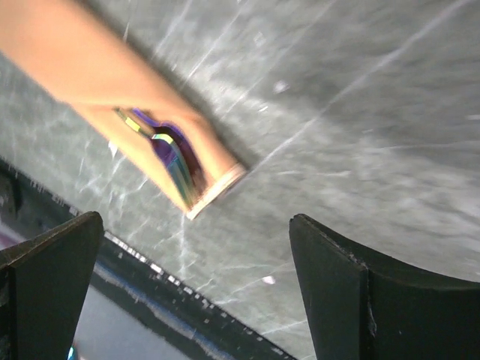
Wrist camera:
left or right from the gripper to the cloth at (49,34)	left
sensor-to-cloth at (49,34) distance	24cm
